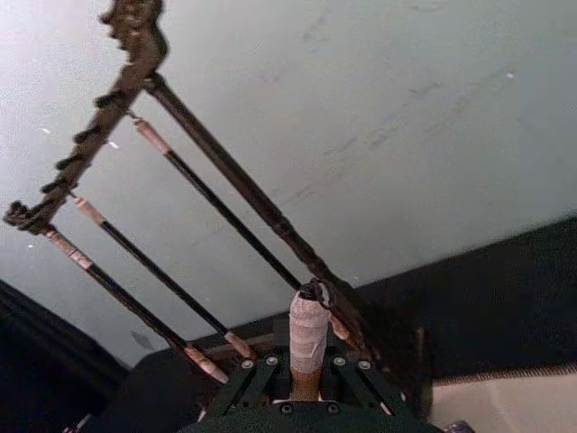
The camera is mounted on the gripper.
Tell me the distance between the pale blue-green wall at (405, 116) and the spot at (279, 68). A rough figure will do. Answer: 13 cm
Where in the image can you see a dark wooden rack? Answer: (236, 185)
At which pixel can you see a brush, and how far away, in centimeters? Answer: (308, 340), 12 cm
